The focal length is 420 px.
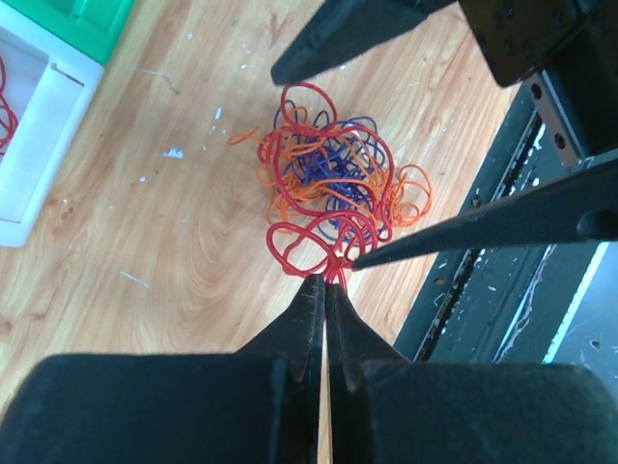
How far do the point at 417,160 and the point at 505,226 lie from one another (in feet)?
0.794

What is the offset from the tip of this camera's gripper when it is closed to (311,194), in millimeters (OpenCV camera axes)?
(-4, -47, 161)

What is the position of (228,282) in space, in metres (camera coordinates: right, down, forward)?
(-0.061, 0.038, 0.318)

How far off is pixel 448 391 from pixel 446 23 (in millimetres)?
366

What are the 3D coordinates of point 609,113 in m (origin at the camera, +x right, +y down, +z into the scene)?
(0.100, -0.039, 0.133)

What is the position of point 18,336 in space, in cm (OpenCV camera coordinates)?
(-19.7, 7.1, 28.8)

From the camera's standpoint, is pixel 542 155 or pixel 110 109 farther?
pixel 542 155

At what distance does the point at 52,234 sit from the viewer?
286mm

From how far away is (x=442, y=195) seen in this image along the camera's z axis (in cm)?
35.1

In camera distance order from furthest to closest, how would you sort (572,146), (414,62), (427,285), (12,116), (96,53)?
1. (427,285)
2. (414,62)
3. (12,116)
4. (96,53)
5. (572,146)

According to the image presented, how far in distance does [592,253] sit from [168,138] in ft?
1.301

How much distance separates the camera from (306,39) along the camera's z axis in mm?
137

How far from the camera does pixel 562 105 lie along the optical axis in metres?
0.139

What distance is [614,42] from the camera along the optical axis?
3.95 inches

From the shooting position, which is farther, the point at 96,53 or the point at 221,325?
the point at 221,325

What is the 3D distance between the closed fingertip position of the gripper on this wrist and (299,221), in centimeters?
17.6

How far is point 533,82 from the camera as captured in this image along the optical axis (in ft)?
0.479

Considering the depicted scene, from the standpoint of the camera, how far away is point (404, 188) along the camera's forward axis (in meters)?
0.342

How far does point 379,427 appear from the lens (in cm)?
3.1

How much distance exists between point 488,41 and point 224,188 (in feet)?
0.677

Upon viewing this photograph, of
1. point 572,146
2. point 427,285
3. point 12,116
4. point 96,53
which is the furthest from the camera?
point 427,285

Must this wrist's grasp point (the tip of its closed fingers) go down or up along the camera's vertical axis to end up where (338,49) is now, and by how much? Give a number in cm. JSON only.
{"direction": "up", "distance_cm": 8.3}

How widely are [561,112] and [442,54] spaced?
8.79 inches

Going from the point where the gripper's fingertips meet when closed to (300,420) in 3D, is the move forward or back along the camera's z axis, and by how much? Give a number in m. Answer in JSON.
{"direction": "back", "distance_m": 0.098}

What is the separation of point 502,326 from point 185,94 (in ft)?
1.098

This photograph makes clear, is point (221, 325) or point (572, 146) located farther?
point (221, 325)

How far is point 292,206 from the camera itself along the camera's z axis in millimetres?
309
